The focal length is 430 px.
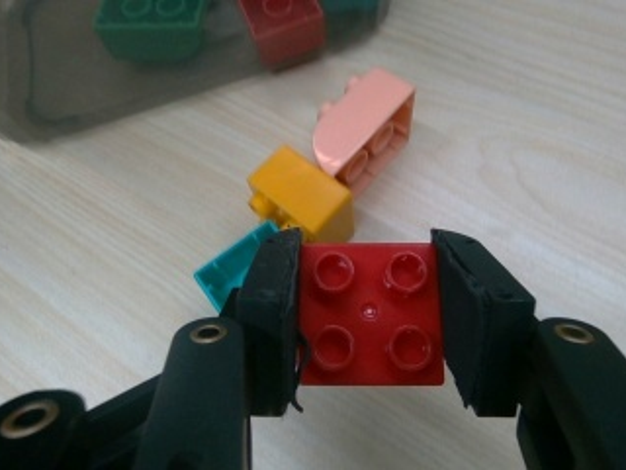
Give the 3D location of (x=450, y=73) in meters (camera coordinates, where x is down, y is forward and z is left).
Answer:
(-0.075, 0.194, -0.064)

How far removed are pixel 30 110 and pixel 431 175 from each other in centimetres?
16.8

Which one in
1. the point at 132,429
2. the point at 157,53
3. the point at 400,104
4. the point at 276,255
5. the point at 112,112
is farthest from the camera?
the point at 112,112

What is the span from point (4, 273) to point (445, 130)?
0.634 feet

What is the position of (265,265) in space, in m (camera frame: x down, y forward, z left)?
(0.006, 0.085, 0.009)

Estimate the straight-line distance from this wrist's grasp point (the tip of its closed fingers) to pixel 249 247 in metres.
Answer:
0.047

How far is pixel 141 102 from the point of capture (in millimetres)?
195

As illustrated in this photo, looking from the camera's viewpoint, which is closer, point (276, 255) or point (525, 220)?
point (276, 255)

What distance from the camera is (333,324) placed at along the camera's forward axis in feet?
0.302

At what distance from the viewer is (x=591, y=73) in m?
0.186

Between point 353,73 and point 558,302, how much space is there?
0.133m

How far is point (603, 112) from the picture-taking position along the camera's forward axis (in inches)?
6.96

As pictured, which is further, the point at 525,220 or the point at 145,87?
the point at 145,87

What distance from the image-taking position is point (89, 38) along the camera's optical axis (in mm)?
159

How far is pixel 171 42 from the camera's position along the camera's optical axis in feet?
0.563

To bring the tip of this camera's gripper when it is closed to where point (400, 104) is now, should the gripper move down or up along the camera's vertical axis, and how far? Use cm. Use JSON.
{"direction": "up", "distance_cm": 5.3}

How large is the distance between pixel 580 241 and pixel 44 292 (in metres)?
0.209

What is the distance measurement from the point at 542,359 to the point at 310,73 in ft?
0.569

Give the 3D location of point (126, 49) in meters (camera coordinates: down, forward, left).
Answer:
(-0.072, 0.168, 0.073)

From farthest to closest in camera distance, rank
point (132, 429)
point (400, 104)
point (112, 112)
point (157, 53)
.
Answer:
point (112, 112) → point (157, 53) → point (400, 104) → point (132, 429)

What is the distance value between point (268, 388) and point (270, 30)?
154 millimetres

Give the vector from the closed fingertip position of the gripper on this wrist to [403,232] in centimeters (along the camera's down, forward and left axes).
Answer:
(-0.8, 5.3, -2.2)

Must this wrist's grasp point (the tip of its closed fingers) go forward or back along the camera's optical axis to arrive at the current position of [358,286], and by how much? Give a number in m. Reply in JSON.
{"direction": "back", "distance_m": 0.018}

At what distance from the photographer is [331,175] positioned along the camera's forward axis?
0.468ft

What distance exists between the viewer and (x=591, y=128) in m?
0.174

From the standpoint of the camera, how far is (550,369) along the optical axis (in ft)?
0.199

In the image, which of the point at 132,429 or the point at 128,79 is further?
the point at 128,79
